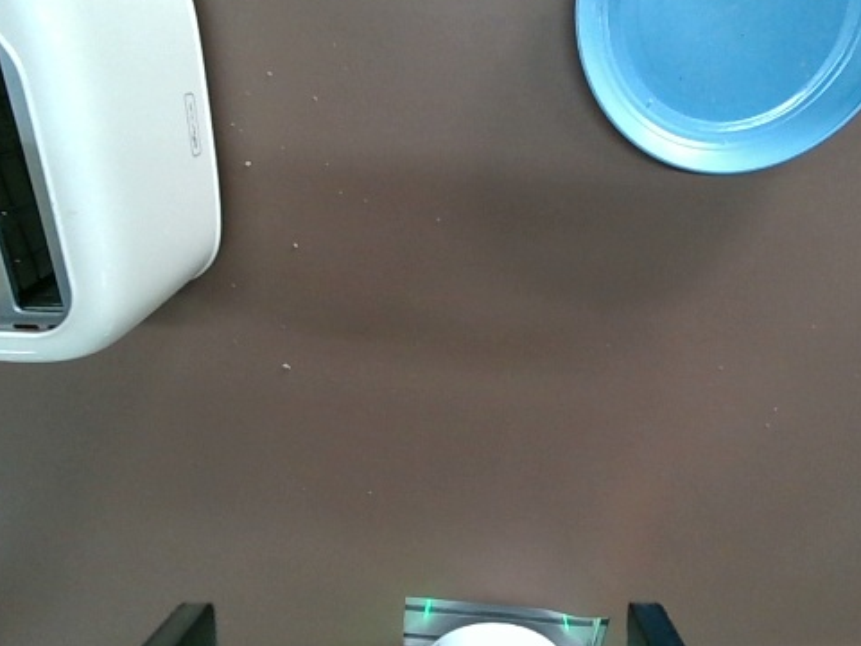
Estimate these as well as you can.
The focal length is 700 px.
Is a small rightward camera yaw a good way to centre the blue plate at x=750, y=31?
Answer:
Yes
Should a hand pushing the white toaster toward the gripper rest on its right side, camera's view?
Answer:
No
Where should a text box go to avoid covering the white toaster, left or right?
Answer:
Right
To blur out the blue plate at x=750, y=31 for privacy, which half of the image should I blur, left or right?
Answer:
Right
